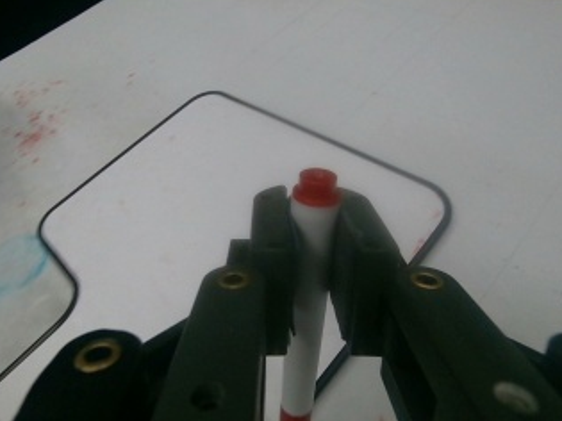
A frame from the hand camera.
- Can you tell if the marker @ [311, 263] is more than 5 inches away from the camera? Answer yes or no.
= No
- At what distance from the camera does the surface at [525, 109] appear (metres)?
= 0.22
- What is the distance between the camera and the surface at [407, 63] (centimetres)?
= 27
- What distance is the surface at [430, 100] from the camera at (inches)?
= 10
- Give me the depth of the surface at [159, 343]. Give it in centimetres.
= 7
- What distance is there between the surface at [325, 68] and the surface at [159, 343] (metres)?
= 0.26
